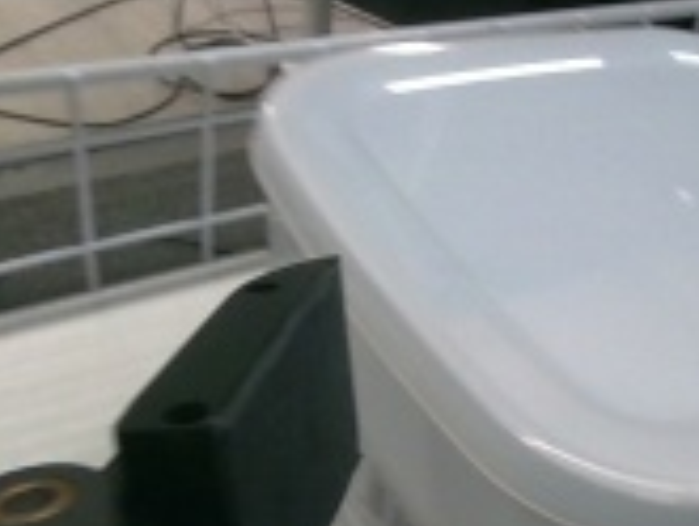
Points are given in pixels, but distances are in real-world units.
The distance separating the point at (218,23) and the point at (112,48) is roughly 0.25 metres.
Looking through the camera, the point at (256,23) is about 2.21 metres away.
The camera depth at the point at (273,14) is 2.25 metres.
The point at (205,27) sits 2.17 metres from the camera.
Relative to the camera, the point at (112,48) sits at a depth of 2.06 metres.
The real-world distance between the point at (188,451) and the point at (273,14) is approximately 2.25 metres.
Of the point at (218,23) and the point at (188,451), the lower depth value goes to the point at (188,451).
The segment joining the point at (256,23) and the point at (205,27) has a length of 0.11 metres.
